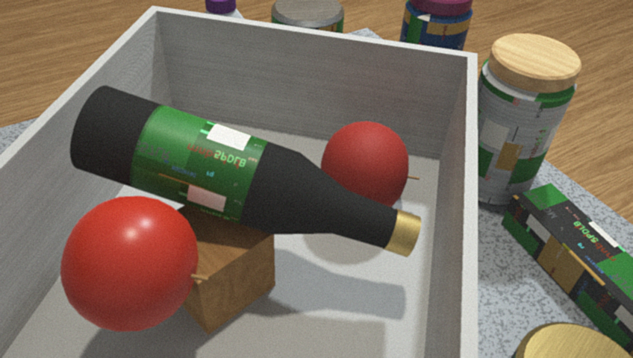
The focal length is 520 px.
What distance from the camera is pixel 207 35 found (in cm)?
48.7

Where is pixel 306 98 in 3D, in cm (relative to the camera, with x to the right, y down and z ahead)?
(-1.0, -7.9, 51.1)

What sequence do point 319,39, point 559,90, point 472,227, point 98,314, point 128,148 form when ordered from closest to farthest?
point 98,314 < point 472,227 < point 128,148 < point 559,90 < point 319,39

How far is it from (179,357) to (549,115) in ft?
1.089

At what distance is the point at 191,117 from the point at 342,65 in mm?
181

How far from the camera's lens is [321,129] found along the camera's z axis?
533 mm

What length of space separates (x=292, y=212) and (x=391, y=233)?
0.069 meters

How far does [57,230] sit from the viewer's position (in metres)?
0.393

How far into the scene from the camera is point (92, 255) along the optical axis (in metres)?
0.271

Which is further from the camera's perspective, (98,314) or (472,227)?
(472,227)

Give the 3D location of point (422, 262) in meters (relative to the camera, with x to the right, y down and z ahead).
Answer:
(0.087, 0.069, 0.431)

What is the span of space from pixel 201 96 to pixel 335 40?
160 millimetres

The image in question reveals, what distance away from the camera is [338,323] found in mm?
387

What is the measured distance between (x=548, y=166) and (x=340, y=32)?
251 mm

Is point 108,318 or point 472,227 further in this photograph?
point 472,227

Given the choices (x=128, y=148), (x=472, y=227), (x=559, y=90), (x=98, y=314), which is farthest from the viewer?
(x=559, y=90)

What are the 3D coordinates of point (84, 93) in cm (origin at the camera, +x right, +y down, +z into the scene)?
(-17.6, -6.5, 39.5)

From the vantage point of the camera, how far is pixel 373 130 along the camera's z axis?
42.4 centimetres

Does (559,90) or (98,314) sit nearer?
(98,314)

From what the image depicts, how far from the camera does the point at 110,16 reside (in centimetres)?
207.3

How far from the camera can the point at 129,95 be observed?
0.344m

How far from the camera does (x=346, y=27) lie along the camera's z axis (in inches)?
82.32

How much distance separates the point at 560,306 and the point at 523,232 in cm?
6.6
